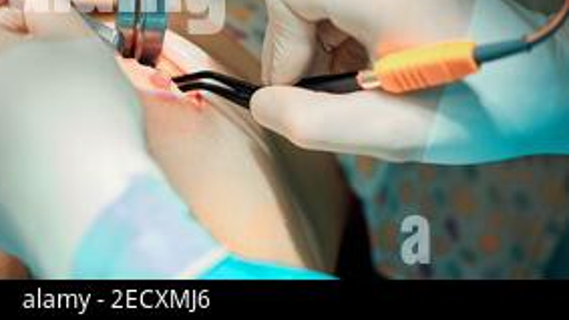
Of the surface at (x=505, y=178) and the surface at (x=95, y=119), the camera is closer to the surface at (x=95, y=119).
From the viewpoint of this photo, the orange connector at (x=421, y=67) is 31.2 inches away.
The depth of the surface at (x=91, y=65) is 30.5 inches.
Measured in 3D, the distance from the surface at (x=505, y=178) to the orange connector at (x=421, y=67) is 14.1 inches.
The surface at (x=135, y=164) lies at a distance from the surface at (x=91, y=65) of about 2.4 inches.
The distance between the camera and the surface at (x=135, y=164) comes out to 29.0 inches.
